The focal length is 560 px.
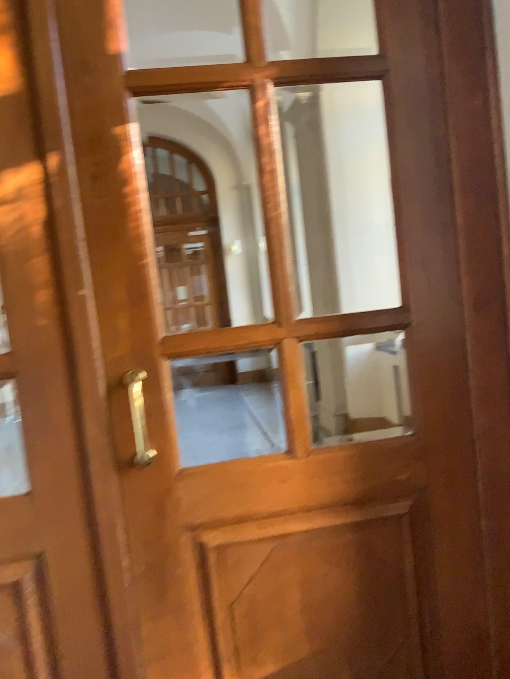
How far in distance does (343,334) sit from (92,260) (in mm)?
715

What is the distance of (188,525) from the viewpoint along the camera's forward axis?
1.57m

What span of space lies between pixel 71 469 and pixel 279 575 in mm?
660

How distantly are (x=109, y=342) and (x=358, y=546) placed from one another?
93 cm

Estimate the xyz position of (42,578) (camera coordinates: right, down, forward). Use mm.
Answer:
(-563, 657, 1503)

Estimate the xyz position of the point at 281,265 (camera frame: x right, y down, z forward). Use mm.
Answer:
(77, -185, 1563)

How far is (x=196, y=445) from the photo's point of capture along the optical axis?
1.57 metres

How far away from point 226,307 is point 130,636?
932mm

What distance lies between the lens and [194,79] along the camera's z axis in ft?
4.90

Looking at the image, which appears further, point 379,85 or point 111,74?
point 379,85

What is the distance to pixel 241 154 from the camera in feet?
7.87

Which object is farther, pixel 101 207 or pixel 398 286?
pixel 398 286

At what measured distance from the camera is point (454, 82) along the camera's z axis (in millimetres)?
1569

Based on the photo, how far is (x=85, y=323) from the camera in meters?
1.45

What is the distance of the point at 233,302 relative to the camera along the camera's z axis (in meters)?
2.30

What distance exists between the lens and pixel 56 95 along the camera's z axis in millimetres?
1412

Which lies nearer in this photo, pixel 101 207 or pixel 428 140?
pixel 101 207

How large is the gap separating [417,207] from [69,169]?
0.95 meters

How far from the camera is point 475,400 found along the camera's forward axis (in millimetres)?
1643

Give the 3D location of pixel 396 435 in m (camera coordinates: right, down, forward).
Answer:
(0.41, 0.30, 1.64)

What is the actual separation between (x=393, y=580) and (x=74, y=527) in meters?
0.93
